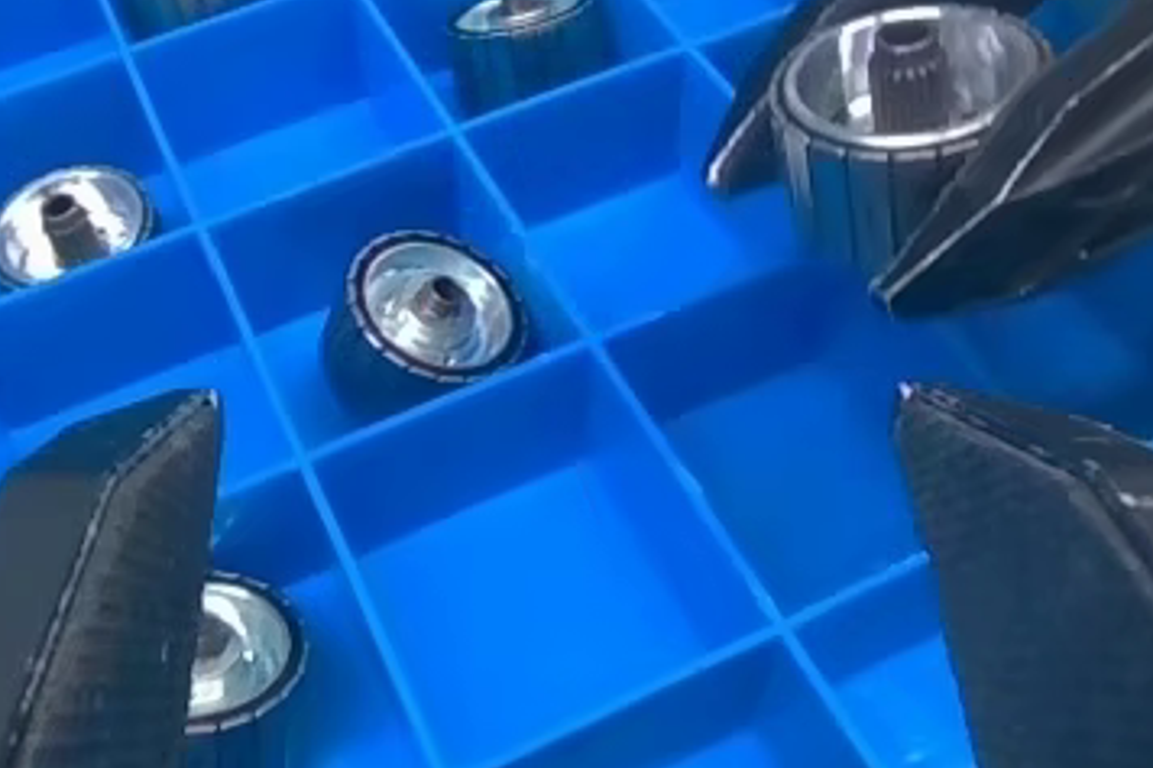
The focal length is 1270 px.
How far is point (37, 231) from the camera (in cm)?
24.7
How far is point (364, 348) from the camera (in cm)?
22.0
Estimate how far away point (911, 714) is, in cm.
18.9
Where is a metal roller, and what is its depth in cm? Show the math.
Location: (879, 102)
Edges: (794, 213), (961, 7)
Size in the image = √((961 - 794)² + (213 - 7)²) = 265 px
Real size ≈ 3.6 cm
Distance = focal length · real size / size in the image = 1270 · 3.6 / 265 = 17.3 cm
